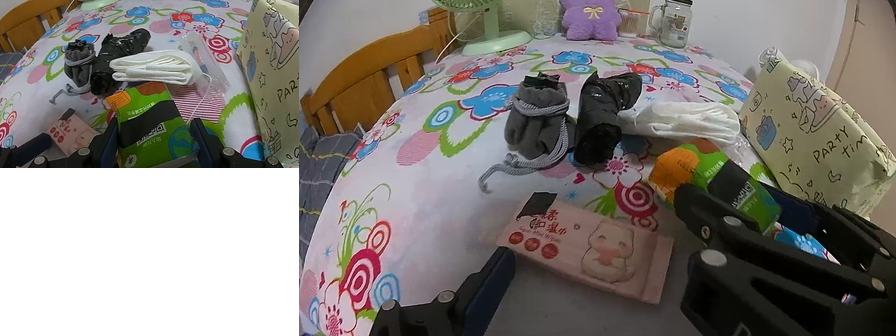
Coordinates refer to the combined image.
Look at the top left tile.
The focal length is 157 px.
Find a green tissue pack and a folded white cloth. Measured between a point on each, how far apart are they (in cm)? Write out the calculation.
Green tissue pack: pixel (151, 131), depth: about 10.0 cm
Folded white cloth: pixel (154, 70), depth: about 12.8 cm
Difference in the image plane: about 4.2 cm
Depth difference = 12.8 - 10.0 = 2.8 cm
Distance = sqrt(difference in the image plane^2 + depth difference^2) = sqrt(4.2^2 + 2.8^2) = 5.0 cm
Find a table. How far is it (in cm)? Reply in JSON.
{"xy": [38, 90], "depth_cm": 20.6}
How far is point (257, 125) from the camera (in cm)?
13.2
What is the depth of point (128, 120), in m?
0.110
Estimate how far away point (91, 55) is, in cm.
18.1
